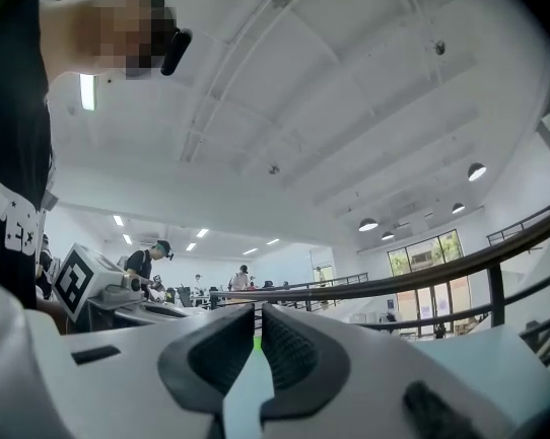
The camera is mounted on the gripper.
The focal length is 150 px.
For this image, determine the depth of point (179, 247). (Unit: m)
5.82
Find the distance between point (218, 200) and the camera. (Unit: m)
3.10
Depth of point (384, 170) from the viewer? (Unit: m)
4.13
How far is point (254, 131) away from point (179, 247)? (Unit: m)
5.68
whats closer to the camera point (219, 192) or point (390, 188)
point (219, 192)
How far back from the lens is point (234, 132)? (Unit: m)
2.68
Estimate the true distance between point (219, 192) and point (234, 132). (Unit: m)
1.27
